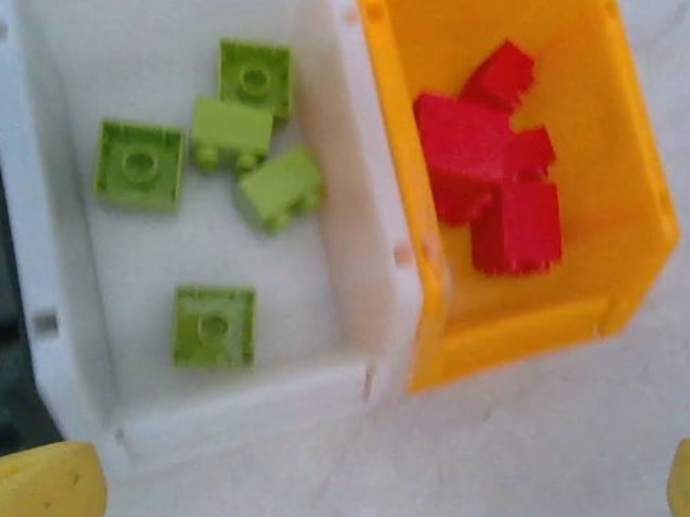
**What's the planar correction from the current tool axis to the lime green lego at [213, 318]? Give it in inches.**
Left 2.7 in, then down 2.0 in

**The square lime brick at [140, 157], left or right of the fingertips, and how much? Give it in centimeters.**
Left 9.8 cm

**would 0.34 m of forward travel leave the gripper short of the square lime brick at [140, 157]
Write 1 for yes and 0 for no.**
0

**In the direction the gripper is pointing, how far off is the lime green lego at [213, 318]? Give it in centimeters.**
12.6 cm

